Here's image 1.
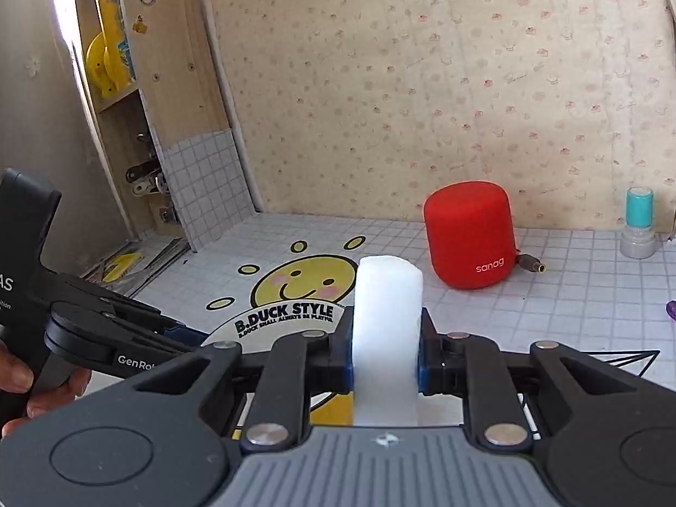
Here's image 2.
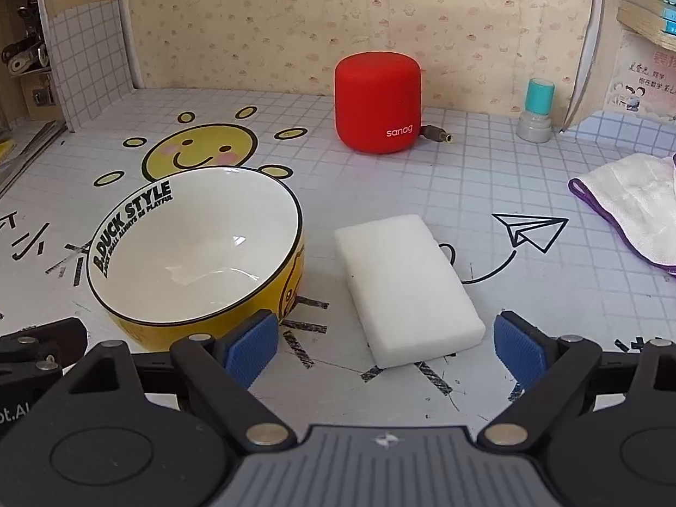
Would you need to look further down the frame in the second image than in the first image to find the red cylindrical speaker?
no
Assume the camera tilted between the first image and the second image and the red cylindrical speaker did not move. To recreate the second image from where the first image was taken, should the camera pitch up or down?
down
